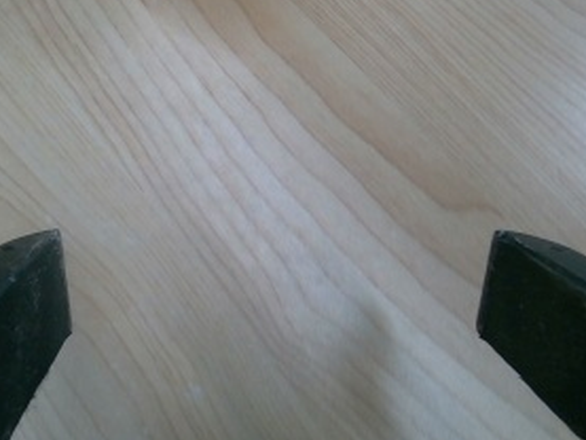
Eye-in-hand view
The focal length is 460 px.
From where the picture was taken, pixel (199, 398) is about 12.4 cm away.
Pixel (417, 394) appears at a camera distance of 13.2 cm.
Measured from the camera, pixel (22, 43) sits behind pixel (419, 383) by 2.0 cm.
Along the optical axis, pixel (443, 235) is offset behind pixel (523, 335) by 6.0 cm.
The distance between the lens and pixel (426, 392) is 13.3 cm.
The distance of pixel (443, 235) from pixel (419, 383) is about 4.5 cm.
